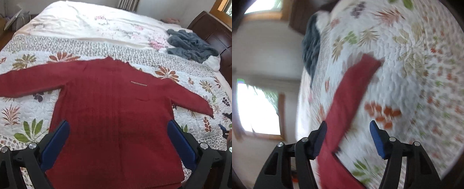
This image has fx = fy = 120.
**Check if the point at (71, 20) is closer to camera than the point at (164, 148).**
no

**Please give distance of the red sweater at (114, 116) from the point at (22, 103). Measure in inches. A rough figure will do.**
14

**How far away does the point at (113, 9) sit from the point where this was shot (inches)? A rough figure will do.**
46

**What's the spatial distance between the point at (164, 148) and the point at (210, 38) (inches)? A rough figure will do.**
62

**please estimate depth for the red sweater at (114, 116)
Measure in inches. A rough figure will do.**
16

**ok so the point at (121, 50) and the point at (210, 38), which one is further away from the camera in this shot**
point at (210, 38)

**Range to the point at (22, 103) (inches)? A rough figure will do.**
13

